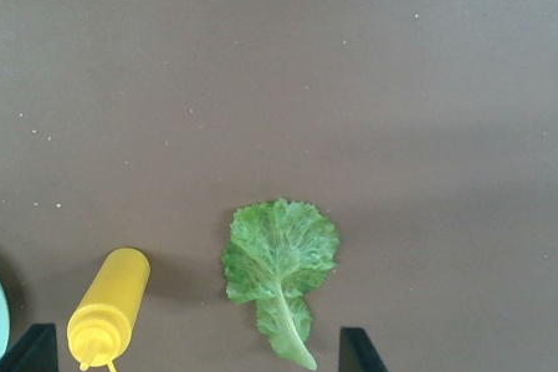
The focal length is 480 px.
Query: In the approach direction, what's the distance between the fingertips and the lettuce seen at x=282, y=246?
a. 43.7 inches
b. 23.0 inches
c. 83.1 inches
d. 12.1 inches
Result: d.
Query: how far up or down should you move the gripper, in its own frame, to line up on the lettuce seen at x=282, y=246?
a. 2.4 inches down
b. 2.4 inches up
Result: a.
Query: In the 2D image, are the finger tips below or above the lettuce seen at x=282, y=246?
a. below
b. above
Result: a.
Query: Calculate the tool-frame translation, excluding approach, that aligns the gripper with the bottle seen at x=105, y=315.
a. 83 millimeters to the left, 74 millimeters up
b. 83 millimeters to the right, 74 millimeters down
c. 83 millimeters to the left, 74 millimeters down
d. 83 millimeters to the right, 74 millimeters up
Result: c.
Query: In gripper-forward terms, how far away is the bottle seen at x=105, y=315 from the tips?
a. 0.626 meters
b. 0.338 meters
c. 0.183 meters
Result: c.
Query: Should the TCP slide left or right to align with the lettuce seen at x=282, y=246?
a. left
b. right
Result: b.
